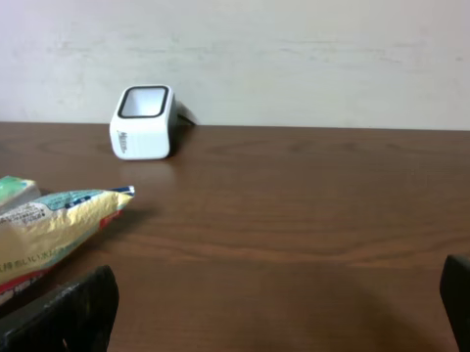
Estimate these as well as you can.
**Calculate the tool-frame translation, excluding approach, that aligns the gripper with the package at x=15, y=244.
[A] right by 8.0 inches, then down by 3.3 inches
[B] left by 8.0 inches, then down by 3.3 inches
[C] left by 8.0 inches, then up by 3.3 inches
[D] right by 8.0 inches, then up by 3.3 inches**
B

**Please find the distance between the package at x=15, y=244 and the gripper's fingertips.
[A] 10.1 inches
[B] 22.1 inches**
A

